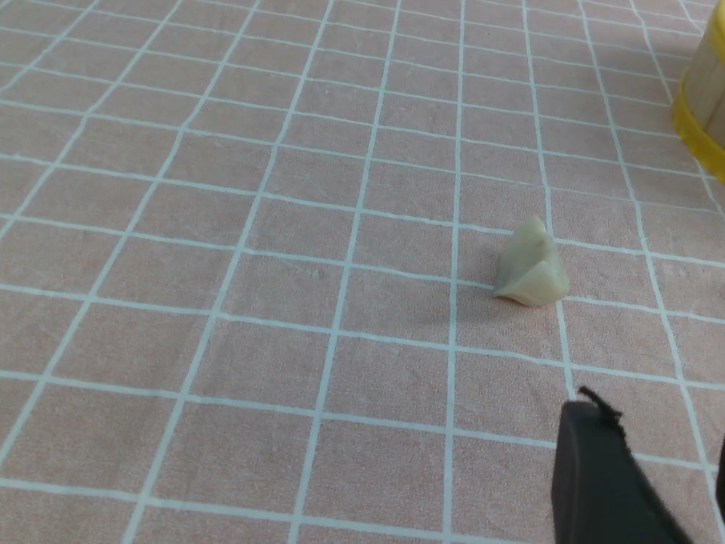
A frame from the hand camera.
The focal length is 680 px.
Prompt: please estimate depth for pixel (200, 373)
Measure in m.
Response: around 0.266 m

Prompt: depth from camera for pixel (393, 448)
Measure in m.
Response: around 0.250 m

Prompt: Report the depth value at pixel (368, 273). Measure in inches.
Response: around 12.4 in

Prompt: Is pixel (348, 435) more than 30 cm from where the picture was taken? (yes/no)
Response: no

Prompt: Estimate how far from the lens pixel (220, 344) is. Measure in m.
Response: around 0.278 m

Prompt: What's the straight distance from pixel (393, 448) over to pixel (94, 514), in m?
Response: around 0.101 m

